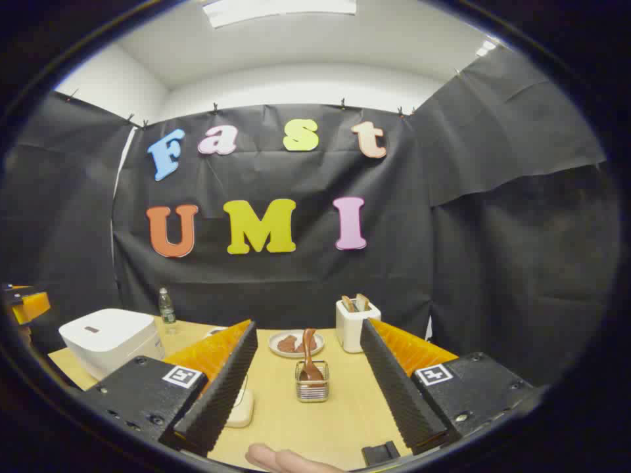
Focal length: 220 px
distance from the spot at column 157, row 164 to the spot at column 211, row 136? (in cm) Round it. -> roughly 36 cm
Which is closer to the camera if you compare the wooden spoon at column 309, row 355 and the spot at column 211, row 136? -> the wooden spoon at column 309, row 355
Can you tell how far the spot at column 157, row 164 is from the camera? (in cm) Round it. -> roughly 85 cm
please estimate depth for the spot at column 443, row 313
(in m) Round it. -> roughly 0.88 m
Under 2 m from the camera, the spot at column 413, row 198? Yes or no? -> yes
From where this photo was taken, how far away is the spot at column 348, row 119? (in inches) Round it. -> roughly 44 in
